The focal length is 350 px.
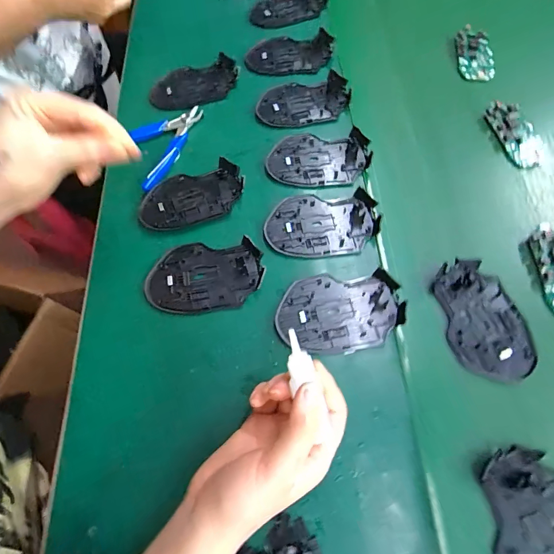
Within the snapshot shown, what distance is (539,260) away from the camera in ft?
1.156

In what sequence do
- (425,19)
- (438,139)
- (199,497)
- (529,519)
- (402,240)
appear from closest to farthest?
1. (199,497)
2. (529,519)
3. (402,240)
4. (438,139)
5. (425,19)

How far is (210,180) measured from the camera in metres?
0.397

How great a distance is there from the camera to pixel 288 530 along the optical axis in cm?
26.5

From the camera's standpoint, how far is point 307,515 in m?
0.270

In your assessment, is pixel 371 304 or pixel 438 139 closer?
pixel 371 304

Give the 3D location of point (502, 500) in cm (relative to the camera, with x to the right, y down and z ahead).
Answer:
(17.2, 17.1, 27.0)

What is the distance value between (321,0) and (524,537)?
26.20 inches

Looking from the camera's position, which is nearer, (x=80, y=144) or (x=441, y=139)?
(x=80, y=144)

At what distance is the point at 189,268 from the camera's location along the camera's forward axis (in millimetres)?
359

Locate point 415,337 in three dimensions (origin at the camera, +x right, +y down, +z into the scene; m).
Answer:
(0.131, 0.057, 0.335)

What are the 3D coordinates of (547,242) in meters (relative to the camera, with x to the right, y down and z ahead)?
(0.271, -0.034, 0.355)

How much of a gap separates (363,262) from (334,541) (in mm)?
233

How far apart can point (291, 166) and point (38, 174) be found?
9.57 inches

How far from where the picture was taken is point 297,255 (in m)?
0.358

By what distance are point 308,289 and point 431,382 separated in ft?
0.451

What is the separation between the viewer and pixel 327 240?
0.362 m

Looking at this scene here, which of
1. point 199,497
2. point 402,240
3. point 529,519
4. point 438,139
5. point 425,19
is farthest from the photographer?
point 425,19

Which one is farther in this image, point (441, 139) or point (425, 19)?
point (425, 19)

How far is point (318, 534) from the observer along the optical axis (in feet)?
0.863

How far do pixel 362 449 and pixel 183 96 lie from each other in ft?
1.502

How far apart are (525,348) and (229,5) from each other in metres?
0.615

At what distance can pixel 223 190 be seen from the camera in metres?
0.388
